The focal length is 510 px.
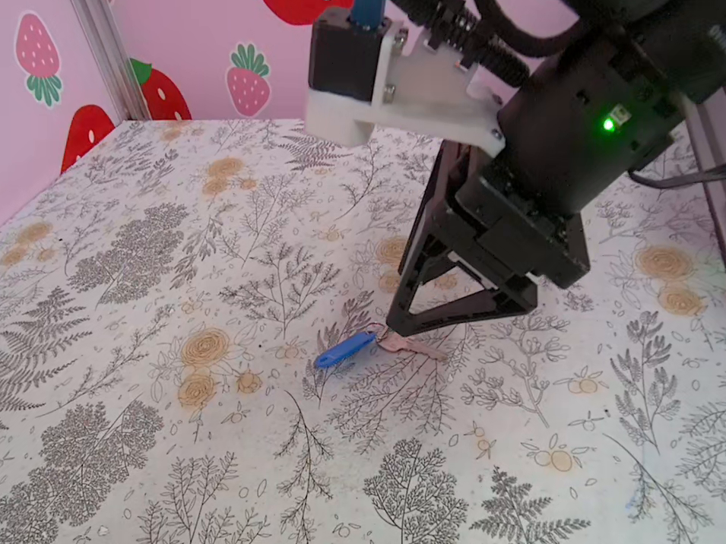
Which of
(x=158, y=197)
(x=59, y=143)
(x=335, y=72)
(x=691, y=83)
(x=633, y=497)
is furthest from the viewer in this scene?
(x=59, y=143)

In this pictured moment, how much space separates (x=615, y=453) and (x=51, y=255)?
53.0cm

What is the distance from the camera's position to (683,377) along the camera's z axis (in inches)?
12.86

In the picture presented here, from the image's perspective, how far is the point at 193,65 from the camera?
749mm

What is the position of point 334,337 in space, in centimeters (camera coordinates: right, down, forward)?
(-2.3, 4.9, 38.2)

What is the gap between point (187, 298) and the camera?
17.18 inches

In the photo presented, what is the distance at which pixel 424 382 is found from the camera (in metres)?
0.34

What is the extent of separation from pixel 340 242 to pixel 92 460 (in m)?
0.26

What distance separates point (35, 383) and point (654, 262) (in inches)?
19.21

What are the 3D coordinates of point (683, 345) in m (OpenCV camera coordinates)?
(0.209, 0.048, 0.346)

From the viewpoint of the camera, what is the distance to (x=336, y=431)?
0.32m

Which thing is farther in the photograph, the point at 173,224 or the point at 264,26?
the point at 264,26

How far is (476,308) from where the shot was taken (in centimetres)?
26.6

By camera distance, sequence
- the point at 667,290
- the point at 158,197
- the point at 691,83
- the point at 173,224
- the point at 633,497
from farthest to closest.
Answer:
1. the point at 158,197
2. the point at 173,224
3. the point at 667,290
4. the point at 633,497
5. the point at 691,83

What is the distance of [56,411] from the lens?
1.164ft

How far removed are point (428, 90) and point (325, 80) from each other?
0.152 feet

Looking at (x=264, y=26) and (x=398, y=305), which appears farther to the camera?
(x=264, y=26)

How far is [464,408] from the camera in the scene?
1.062 feet

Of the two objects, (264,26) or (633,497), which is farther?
(264,26)

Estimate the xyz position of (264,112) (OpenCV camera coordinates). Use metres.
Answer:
(-0.145, -0.207, 0.763)

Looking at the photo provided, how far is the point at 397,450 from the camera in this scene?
0.30 metres

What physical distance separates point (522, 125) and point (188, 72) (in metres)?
0.64

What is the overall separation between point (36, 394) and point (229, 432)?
6.67 inches
